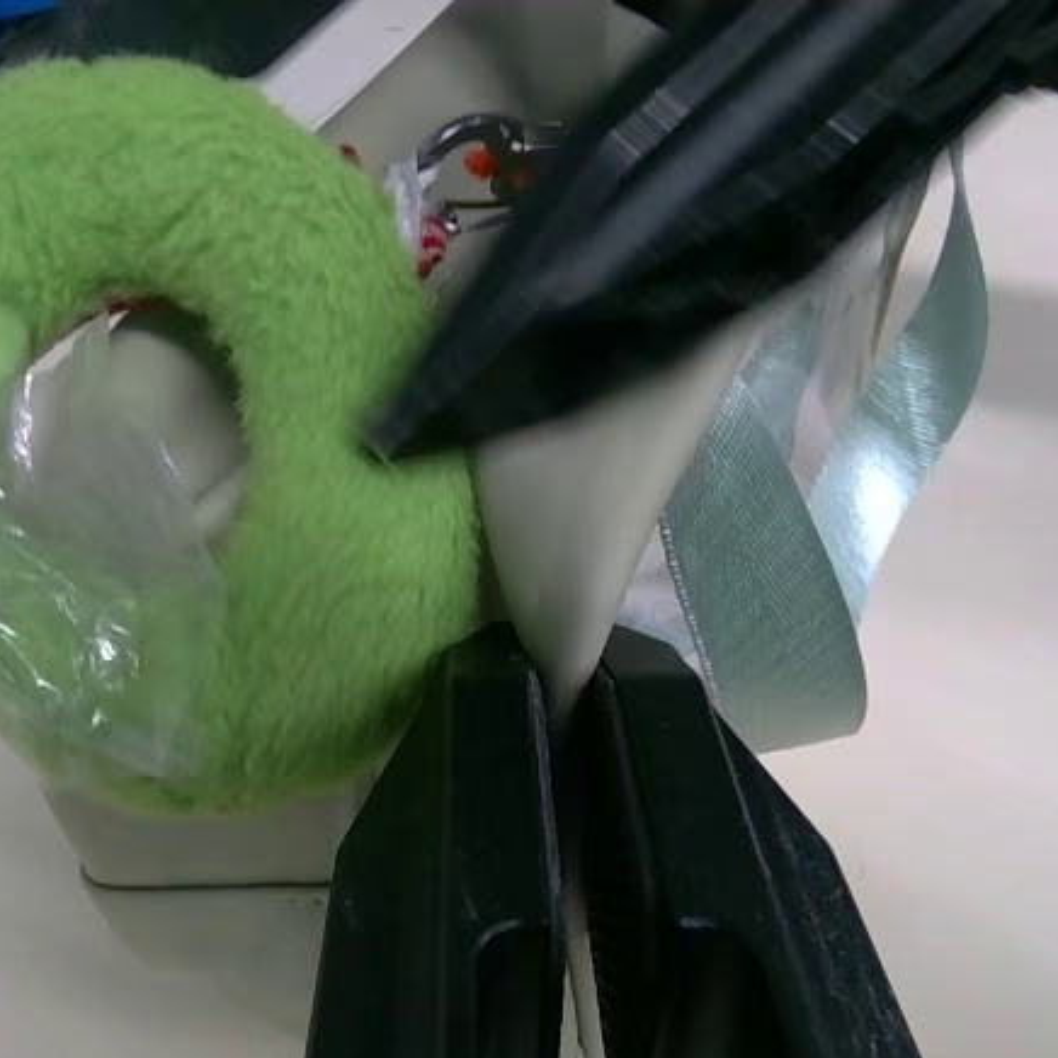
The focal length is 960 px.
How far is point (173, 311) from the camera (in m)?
0.097
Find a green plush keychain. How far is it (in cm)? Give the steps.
Location: (69, 188)
Opposite edges: (36, 66), (235, 807)
Size in pixels = sqrt((235 - 36)**2 + (807 - 66)**2) = 767 px
Physical size ~ 7.7 cm
Distance = focal length * physical size / size in pixels = 960 * 7.7 / 767 = 9.6 cm
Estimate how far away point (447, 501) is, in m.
0.091
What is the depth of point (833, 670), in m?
0.117
